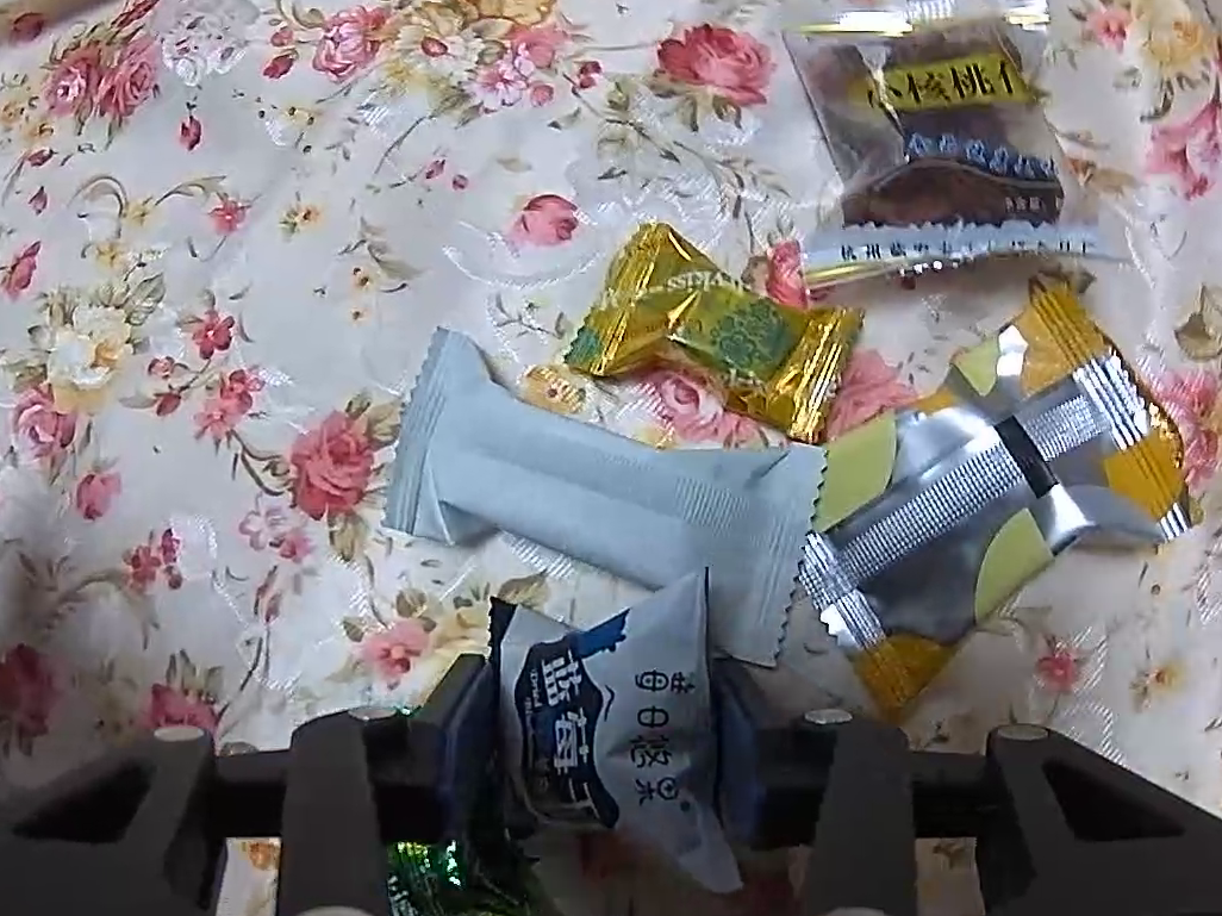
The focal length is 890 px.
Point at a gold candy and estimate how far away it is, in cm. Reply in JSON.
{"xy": [668, 304], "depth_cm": 17.0}
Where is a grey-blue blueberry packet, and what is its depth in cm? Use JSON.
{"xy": [609, 718], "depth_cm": 12.2}
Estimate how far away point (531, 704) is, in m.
0.128
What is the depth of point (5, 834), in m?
0.061
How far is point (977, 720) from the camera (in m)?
0.155
